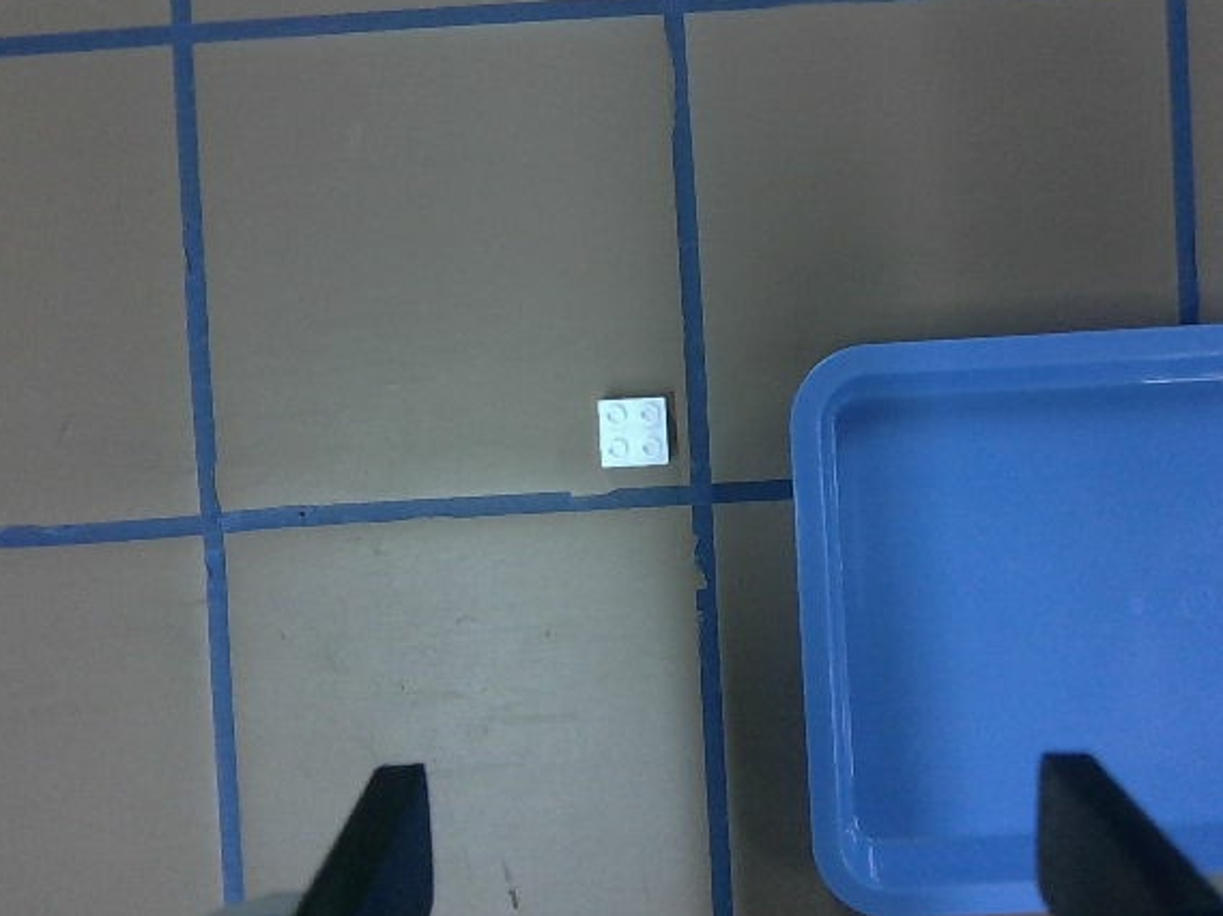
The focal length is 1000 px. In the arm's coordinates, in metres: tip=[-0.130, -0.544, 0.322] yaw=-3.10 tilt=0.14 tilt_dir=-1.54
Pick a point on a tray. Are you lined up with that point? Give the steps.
Tray: pixel (1065, 532)
Spot straight below the gripper: (680, 561)
Error right in the image ≈ 0.187 m
Error up in the image ≈ 0.010 m
Image right, in the arm's axes = (cos(yaw), sin(yaw)) = (cos(-3.10), sin(-3.10)) = (-0.999, -0.042)
Image up, in the arm's axes = (-sin(yaw), cos(yaw)) = (0.042, -0.999)
Move = error right × image right + error up × image up = 0.187 × (-0.999, -0.042) + 0.010 × (0.042, -0.999) = (-0.186, -0.018) m
Target = tip + move = (-0.130, -0.544) + (-0.186, -0.018) = (-0.316, -0.562) m
Length of the move = √((-0.186)² + (-0.018)²) = 0.187 m
Lined up (within 0.02 m)? 0.187 ≥ 0.02, so no
